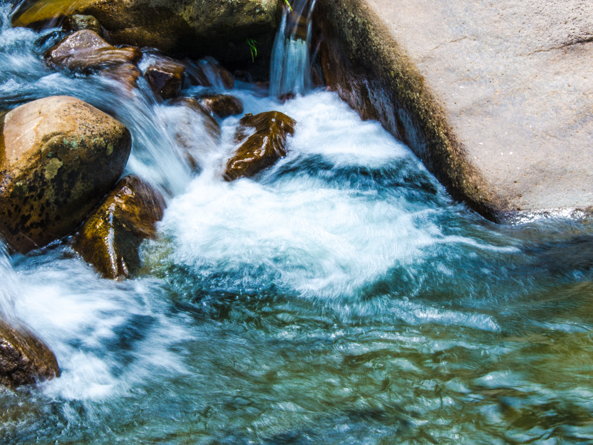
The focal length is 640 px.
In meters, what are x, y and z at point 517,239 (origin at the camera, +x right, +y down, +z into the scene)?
(1.24, 0.09, 3.89)

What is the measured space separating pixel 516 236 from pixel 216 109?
2.48 metres

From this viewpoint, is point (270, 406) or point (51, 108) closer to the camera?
point (270, 406)

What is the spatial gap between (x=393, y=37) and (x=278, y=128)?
1.07 m

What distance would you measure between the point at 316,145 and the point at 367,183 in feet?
2.07

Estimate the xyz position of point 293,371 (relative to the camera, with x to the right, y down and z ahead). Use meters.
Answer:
(-0.02, 0.68, 2.99)

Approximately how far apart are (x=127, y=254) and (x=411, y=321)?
63.6 inches

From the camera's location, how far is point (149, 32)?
5326mm

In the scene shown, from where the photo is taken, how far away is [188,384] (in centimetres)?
292

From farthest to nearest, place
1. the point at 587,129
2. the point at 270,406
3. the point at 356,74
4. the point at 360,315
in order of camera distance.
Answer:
1. the point at 356,74
2. the point at 587,129
3. the point at 360,315
4. the point at 270,406

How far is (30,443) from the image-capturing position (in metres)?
2.45

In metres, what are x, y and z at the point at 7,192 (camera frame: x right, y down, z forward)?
(-1.67, -0.17, 3.55)

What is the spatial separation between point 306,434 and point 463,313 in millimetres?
1150

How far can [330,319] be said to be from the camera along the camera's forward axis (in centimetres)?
337

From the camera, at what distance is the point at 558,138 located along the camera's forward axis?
4.08m

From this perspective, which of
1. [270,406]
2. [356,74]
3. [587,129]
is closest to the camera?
[270,406]

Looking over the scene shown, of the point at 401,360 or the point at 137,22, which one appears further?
the point at 137,22

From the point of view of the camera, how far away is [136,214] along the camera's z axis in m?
3.90

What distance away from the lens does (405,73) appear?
443 centimetres

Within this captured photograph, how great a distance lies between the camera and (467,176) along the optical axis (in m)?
4.12

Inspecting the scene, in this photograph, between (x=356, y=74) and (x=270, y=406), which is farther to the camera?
(x=356, y=74)

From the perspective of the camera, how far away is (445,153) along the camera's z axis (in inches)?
168

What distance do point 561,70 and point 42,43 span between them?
4123 millimetres
